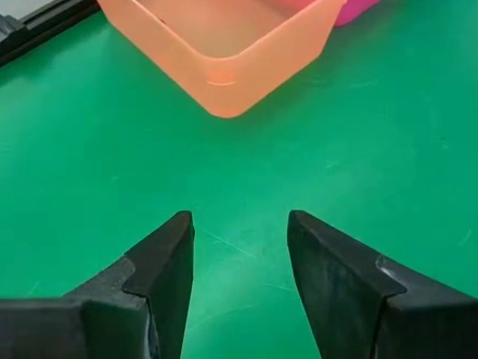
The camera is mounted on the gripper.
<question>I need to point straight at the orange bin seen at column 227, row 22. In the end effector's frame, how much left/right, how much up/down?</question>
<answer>It's 0.006m right and 0.069m up in the gripper's frame.</answer>
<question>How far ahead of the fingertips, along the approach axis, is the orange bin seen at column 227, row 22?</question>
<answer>0.241m more.</answer>
